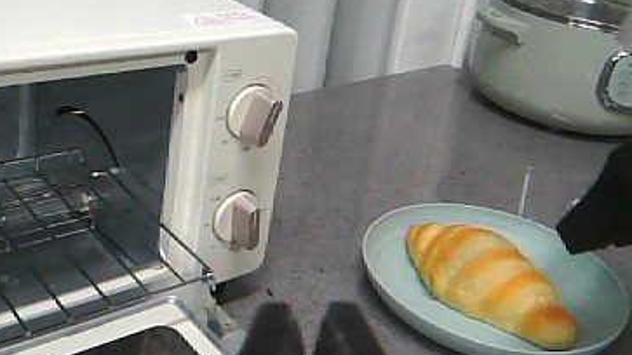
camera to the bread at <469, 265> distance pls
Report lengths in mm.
It's roughly 626 mm from the lens.

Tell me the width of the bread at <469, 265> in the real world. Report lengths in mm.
Close to 60 mm.

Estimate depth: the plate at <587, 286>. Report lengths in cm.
I'd estimate 68 cm.

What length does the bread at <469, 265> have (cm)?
It comes to about 14 cm.

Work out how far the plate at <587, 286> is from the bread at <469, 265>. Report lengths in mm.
My estimate is 122 mm.

